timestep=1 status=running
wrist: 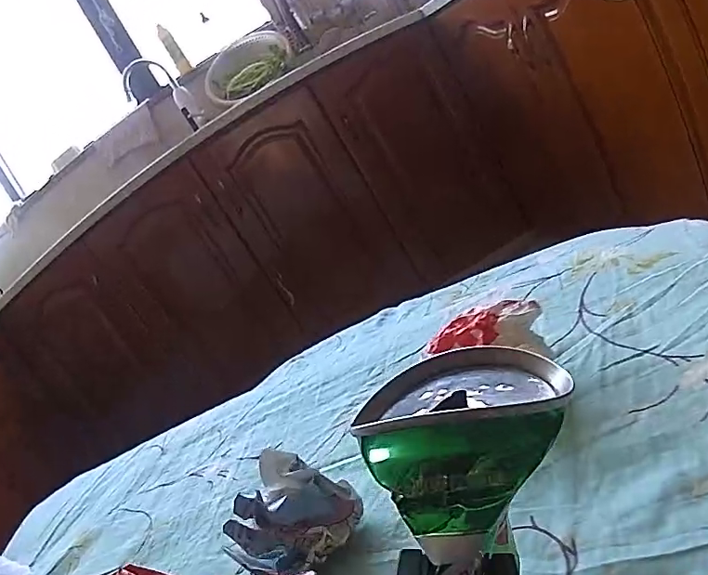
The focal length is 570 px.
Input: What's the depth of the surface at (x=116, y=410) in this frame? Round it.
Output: 154 cm
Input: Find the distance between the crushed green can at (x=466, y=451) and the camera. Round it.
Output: 10 cm
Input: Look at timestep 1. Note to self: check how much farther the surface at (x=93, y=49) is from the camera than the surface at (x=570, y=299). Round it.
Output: 159 cm
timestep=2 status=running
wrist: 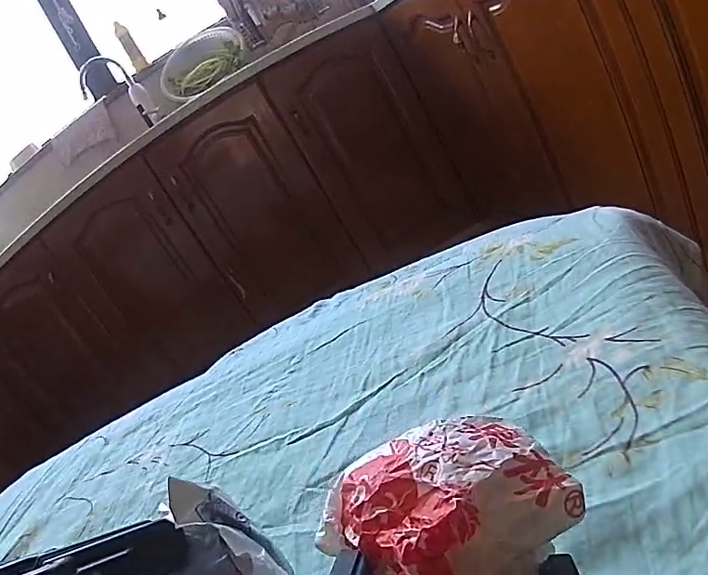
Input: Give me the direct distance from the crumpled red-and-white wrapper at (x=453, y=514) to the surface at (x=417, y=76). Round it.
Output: 150 cm
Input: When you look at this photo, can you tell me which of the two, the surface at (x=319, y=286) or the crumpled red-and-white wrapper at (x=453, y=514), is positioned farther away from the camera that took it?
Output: the surface at (x=319, y=286)
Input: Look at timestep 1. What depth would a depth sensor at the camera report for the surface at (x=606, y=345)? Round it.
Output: 28 cm
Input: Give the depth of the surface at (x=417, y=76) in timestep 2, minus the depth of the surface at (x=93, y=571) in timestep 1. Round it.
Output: 108 cm
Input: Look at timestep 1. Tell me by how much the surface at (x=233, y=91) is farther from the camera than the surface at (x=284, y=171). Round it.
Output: 30 cm
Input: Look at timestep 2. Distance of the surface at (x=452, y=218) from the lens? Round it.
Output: 164 cm
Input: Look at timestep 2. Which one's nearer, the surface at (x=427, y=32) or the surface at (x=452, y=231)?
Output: the surface at (x=427, y=32)
